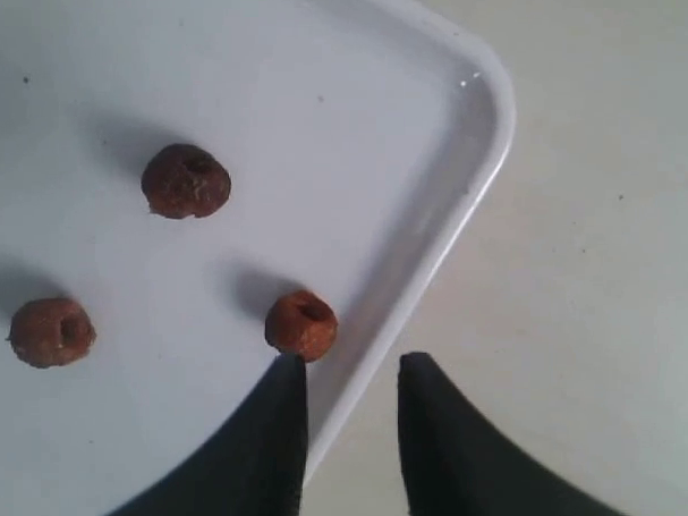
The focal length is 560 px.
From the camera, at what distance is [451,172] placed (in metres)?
0.195

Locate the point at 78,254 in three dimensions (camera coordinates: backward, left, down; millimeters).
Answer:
(-208, 98, -1)

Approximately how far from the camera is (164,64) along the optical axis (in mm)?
192

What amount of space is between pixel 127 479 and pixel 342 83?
180mm

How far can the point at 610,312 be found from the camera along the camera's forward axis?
0.677ft

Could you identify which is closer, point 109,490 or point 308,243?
point 308,243

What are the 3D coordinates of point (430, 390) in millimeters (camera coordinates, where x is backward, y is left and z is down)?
(-98, -15, 23)

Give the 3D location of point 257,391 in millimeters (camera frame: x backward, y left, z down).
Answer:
(-99, 15, 23)

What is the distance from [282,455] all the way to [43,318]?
0.469 feet

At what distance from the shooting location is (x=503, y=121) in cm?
18.9

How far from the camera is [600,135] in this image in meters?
0.191

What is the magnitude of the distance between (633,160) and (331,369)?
0.132m

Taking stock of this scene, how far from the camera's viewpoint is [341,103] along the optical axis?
193 millimetres

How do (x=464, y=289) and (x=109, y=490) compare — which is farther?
(x=109, y=490)

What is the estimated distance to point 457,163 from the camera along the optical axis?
19.4 cm

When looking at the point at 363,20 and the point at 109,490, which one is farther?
the point at 109,490

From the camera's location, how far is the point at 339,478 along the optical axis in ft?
0.759

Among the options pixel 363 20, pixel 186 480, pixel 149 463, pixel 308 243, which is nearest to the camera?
pixel 186 480

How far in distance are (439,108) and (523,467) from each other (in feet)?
0.460

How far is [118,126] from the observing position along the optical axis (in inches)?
7.73

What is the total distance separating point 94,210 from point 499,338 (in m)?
0.156

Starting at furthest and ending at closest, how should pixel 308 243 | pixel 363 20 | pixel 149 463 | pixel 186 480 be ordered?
pixel 149 463, pixel 308 243, pixel 363 20, pixel 186 480

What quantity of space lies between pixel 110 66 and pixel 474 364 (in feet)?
0.556
